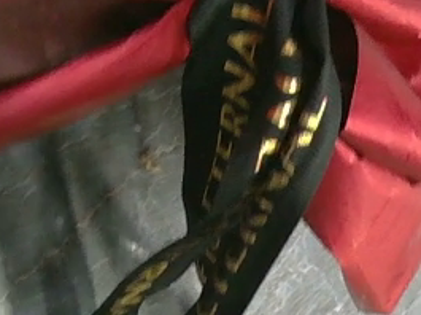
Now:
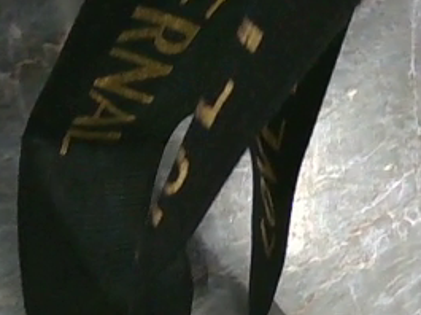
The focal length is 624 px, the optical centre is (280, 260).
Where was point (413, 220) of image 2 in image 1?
[305, 269]
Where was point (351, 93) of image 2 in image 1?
hidden
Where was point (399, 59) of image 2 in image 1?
hidden
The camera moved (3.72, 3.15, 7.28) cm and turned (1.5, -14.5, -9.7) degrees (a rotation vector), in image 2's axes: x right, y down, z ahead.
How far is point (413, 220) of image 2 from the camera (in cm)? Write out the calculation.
In image 1: (305, 269)
Lens distortion: small
Without the rotation = (305, 269) rotated by (-1.5, 14.5, 9.7) degrees = (464, 304)
Shift in y = 304 - 220 = 84 px
Pixels from centre = 304 - 260 = 44 px
Depth = (focal length * move down - pixels from centre * move ahead) / shift = (624 * 3.15 - 44 * 7.28) / 84 = (1965.6 - 320.32) / 84 = 1645.28 / 84 = 19.6 cm
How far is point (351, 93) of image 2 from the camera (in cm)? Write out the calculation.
In image 1: hidden, so can't triangulate
Depth: about 16.9 cm
